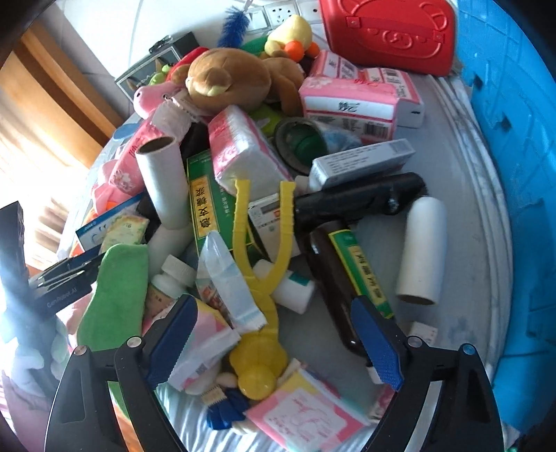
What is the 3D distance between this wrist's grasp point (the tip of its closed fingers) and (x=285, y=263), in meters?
0.05

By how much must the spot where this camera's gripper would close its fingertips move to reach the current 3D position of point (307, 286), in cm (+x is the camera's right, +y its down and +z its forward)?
(2.7, 0.6, 5.0)

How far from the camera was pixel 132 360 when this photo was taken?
0.06 m

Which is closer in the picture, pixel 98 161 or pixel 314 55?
pixel 314 55

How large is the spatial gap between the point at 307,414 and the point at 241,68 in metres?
0.34

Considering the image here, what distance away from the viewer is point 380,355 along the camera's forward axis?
71mm

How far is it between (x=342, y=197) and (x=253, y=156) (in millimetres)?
84

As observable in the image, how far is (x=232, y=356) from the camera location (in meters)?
0.17

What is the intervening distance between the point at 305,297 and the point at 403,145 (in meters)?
0.19

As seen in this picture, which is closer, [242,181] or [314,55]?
[242,181]

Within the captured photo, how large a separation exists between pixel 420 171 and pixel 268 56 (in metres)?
0.29

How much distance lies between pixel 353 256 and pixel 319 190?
2.61 inches

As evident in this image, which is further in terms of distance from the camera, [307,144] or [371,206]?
[307,144]

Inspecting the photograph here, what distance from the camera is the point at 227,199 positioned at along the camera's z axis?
0.21 m

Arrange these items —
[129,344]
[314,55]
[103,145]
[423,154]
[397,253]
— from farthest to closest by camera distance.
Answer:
[103,145] > [314,55] > [423,154] > [397,253] > [129,344]

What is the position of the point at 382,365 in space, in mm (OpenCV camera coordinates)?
(44, 53, 69)

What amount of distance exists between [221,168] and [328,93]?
0.15 meters

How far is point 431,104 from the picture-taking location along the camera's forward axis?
24.8 centimetres

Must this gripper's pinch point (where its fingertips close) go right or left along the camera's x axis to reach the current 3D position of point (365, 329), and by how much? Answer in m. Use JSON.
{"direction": "right", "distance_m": 0.042}

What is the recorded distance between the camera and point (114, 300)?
15.4 centimetres

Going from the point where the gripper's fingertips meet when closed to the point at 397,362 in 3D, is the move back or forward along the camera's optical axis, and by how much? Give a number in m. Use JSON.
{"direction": "back", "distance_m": 0.071}

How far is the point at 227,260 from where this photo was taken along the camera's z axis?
138 millimetres

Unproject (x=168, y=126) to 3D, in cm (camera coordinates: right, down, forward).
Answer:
(-11.8, -12.3, 19.5)

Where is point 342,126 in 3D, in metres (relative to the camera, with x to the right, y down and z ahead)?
(0.082, -0.134, 0.226)

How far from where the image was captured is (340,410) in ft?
0.40

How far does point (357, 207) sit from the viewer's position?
184 mm

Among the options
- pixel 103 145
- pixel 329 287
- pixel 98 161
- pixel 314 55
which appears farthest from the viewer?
pixel 103 145
